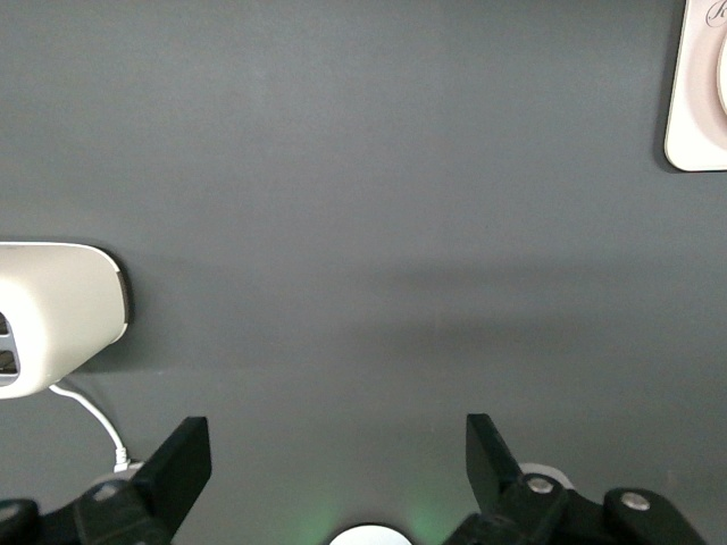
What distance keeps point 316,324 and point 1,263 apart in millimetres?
341

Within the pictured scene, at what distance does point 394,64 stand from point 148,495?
1.633 ft

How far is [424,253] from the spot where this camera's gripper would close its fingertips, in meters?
0.414

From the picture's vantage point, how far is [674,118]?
51.4 cm

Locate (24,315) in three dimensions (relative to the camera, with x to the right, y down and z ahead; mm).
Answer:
(-316, 35, 402)

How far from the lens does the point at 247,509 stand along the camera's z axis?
2.165ft

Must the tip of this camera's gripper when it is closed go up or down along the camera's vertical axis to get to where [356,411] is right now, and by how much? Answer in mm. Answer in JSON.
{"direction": "down", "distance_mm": 126}

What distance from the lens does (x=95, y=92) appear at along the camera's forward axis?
506mm

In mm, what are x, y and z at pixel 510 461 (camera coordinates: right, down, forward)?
(39, 50, 118)

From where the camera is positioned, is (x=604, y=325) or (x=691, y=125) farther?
(x=604, y=325)

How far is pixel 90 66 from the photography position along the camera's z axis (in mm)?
498

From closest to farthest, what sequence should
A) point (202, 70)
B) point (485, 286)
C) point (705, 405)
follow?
1. point (202, 70)
2. point (485, 286)
3. point (705, 405)

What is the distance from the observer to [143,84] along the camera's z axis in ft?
1.653

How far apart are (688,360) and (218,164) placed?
0.673 metres

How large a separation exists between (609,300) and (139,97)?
635 millimetres

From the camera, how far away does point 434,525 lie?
670 millimetres

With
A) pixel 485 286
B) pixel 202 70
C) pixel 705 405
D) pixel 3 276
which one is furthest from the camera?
pixel 705 405

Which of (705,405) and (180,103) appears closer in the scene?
(180,103)

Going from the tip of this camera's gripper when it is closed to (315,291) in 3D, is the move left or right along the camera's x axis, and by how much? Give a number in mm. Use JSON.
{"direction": "left", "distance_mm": 57}

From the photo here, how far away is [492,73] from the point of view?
1.653 ft

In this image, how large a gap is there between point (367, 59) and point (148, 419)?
0.559m

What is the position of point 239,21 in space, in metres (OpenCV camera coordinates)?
(-0.143, -0.287, 0.488)

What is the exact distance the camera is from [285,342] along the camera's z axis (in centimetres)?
59.0

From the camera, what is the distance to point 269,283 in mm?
568

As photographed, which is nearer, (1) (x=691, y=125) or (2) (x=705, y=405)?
(1) (x=691, y=125)

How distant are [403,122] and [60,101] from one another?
401 millimetres

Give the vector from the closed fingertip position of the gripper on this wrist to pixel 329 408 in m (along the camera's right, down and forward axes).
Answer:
(-0.042, 0.121, 0.452)
